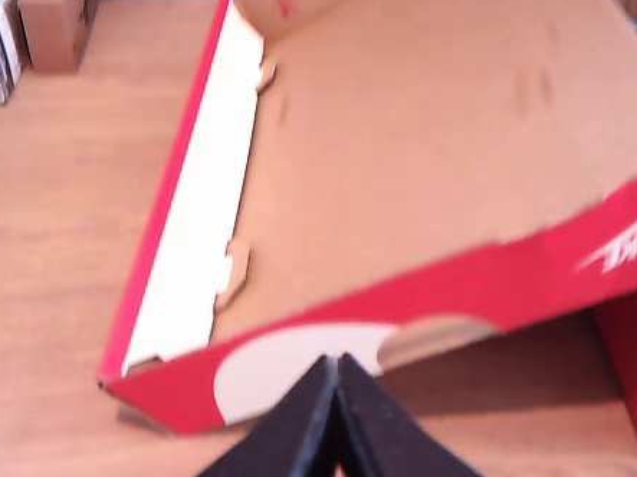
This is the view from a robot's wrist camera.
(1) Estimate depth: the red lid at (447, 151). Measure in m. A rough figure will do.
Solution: 0.27 m
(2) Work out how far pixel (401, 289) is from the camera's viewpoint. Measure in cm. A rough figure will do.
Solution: 19 cm
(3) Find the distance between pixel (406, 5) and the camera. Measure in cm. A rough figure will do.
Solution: 40 cm
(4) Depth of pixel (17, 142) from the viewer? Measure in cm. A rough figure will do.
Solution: 40 cm
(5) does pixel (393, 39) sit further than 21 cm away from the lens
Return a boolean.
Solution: true
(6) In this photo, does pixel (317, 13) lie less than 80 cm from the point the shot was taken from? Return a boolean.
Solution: true
